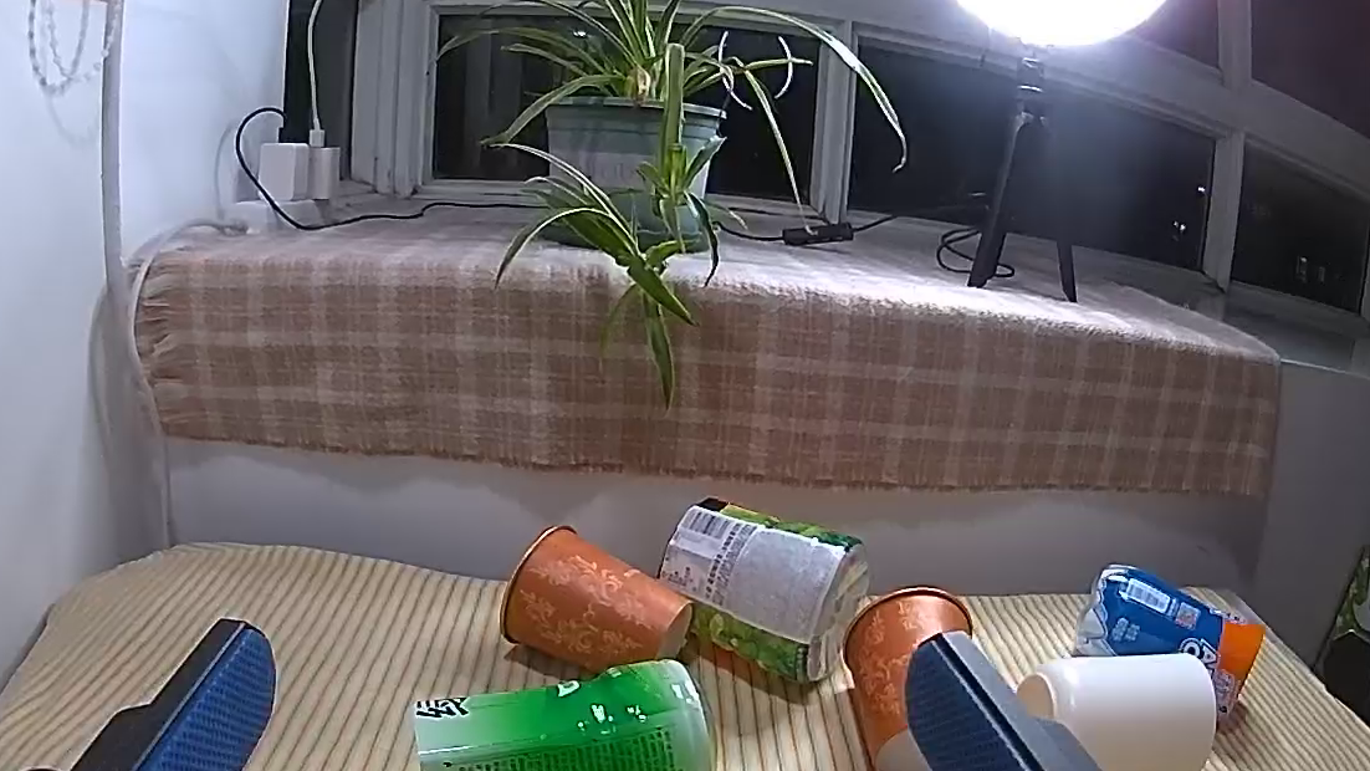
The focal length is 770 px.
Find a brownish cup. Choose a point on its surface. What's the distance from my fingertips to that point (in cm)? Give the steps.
Where the fingertips would meet: at (581, 616), depth: about 13.1 cm
Brownish cup: at (576, 603), depth: about 37.6 cm
Forward = object depth - fingertip depth = 37.6 - 13.1 = 24.5 cm
Right of the fingertips: about -0.3 cm
Down from the fingertips: about 5.9 cm
Total distance = sqrt(forward^2 + right^2 + down^2) = sqrt(24.5^2 + (-0.3)^2 + 5.9^2) = 25.2 cm
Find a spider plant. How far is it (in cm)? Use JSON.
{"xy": [624, 41], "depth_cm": 55.6}
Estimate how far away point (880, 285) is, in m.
0.499
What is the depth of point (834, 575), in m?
0.361
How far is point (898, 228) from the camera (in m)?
1.113
